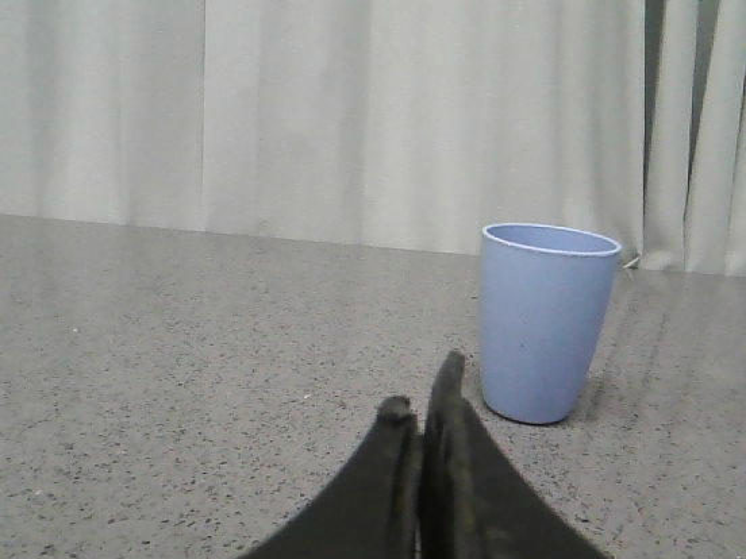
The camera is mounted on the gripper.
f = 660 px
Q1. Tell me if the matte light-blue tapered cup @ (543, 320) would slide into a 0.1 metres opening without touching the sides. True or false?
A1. true

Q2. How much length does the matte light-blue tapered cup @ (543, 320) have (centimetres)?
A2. 12.3 centimetres

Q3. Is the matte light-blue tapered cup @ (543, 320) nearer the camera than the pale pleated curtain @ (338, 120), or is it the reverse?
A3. the matte light-blue tapered cup

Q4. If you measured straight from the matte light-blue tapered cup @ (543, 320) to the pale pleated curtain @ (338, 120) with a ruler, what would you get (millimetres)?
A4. 474 millimetres

